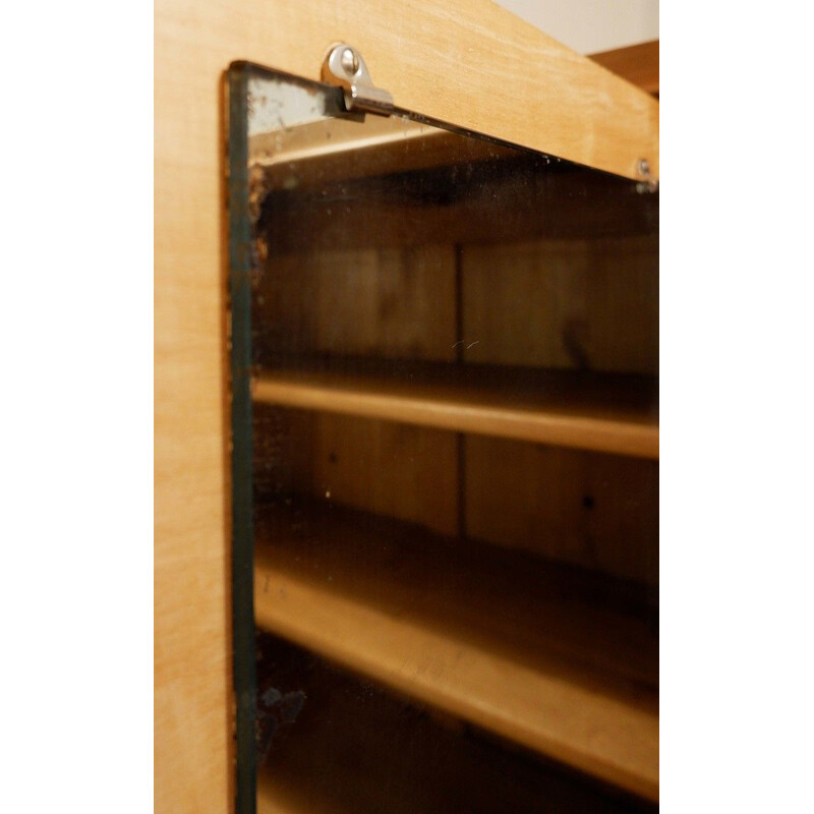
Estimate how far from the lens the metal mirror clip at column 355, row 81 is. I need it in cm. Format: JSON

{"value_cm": 26.9}

